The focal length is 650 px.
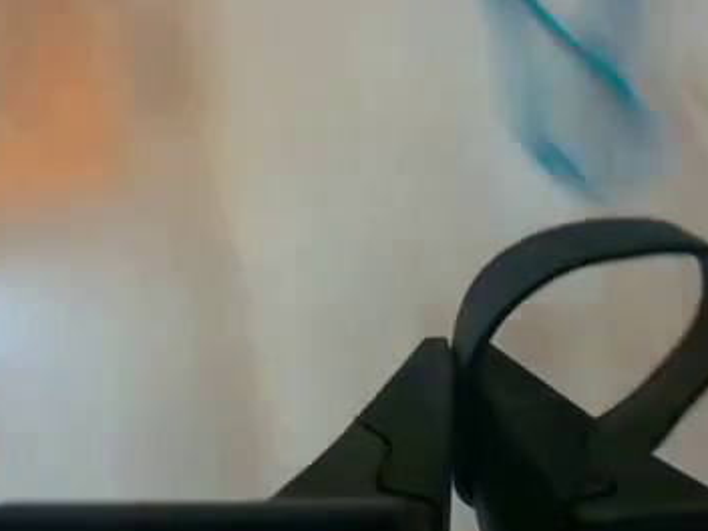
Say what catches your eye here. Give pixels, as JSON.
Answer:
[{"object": "black rubber band", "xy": [634, 296]}]

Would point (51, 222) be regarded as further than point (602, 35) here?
Yes

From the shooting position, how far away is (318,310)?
6.97 inches

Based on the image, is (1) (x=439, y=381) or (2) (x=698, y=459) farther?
(2) (x=698, y=459)

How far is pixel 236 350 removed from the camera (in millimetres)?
184

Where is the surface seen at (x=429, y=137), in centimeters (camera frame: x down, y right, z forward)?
(-3.3, 2.0, 16.9)

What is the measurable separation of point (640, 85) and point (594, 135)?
16 mm

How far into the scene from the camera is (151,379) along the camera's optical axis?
0.192 metres

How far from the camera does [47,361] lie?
203 millimetres

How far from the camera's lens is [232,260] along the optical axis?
185mm

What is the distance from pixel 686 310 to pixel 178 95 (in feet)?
0.489

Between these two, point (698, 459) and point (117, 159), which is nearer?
point (698, 459)

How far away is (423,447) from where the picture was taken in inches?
2.69

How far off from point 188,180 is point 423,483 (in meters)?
0.147

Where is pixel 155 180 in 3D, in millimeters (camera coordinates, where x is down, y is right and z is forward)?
(-25, -57, 193)

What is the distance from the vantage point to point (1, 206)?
20.8 centimetres

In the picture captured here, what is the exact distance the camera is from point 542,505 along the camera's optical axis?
64 mm

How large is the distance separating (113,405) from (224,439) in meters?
0.037
